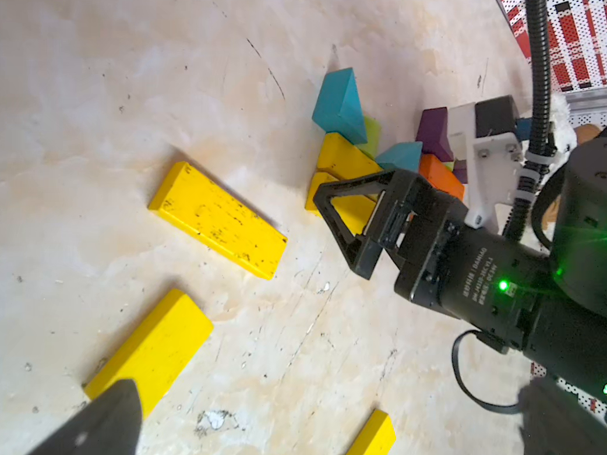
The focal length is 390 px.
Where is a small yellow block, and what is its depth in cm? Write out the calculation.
Pixel: (158, 351)
Endpoints: (128, 338), (175, 378)
Size in the image = sqrt((175 - 128)**2 + (378 - 338)**2) = 62 px
Physical size ~ 3.2 cm
Depth = focal length * physical size / size in the image = 390 * 3.2 / 62 = 20.1 cm
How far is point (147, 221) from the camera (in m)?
0.218
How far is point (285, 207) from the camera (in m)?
0.292
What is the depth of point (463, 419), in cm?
51.8
